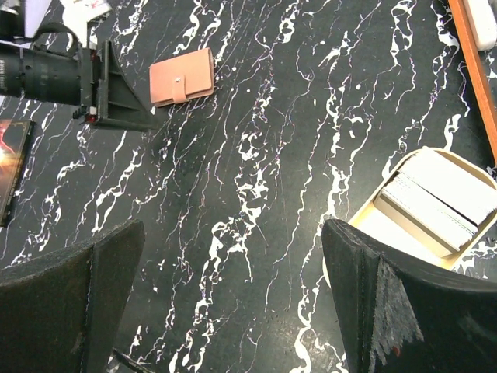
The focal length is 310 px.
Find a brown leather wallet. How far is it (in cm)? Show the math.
Location: (183, 78)
Edges: (175, 57), (188, 100)
Size in the image = √((188 - 175)² + (100 - 57)²) = 45 px
Physical size ≈ 7.3 cm
Depth = focal length × physical size / size in the image = 310 × 7.3 / 45 = 50.3 cm
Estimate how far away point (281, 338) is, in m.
0.359
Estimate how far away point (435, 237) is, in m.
0.292
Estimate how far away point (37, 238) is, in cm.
51.4
